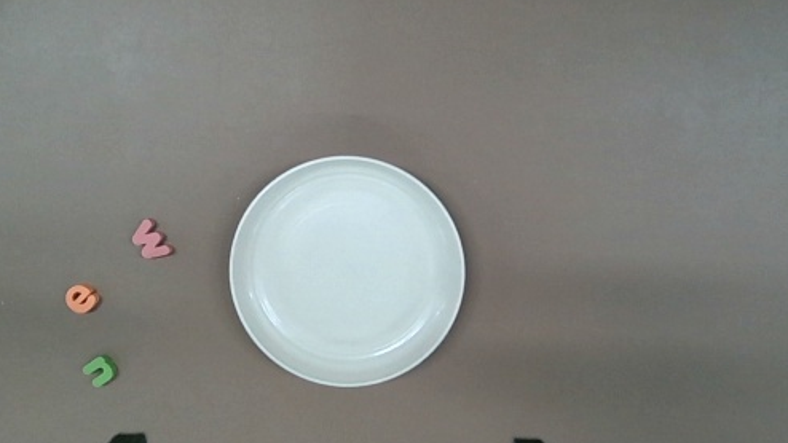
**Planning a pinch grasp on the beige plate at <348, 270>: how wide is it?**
19.9 cm

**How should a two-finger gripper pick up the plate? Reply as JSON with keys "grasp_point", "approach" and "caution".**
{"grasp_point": "the raised rim, on the right side where there's open space", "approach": "come down from above with one finger inside the rim and one outside", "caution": "grip firmly but gently and keep it level, the glossy surface could be slippery"}

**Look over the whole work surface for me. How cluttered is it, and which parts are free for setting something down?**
It's pretty uncluttered, with just a few items in the middle and towards the lower left. The whole right side and the top of the surface are clear, so either works for setting something down.

